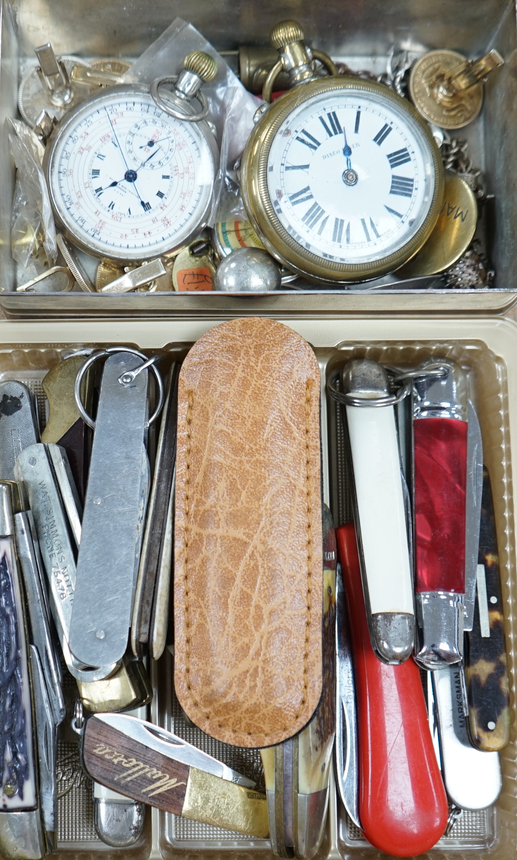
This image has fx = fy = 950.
Question: Let me know the depth of the knife with red pearl handle located at (440, 509).
(A) 27 cm
(B) 40 cm
(C) 19 cm
(D) 58 cm
Answer: (A) 27 cm

Question: Let me know the depth of the brass pocket watch located at (340, 171).
(A) 29 cm
(B) 92 cm
(C) 51 cm
(D) 16 cm
Answer: (A) 29 cm

Question: Let me know the depth of the silver pocket watch located at (136, 166).
(A) 29 cm
(B) 7 cm
(C) 62 cm
(D) 14 cm
Answer: (A) 29 cm

Question: Let me know the depth of point (238, 593).
(A) 3 cm
(B) 12 cm
(C) 25 cm
(D) 5 cm
Answer: (C) 25 cm

Question: Let me know the depth of the stitched leather pouch located at (249, 534).
(A) 14 cm
(B) 8 cm
(C) 25 cm
Answer: (C) 25 cm

Question: Let me know the depth of point (229, 10).
(A) 30 cm
(B) 5 cm
(C) 9 cm
(D) 16 cm
Answer: (A) 30 cm

Question: Checking: how far is point (384, 217) from my camera right now?
(A) 29 cm
(B) 46 cm
(C) 18 cm
Answer: (A) 29 cm

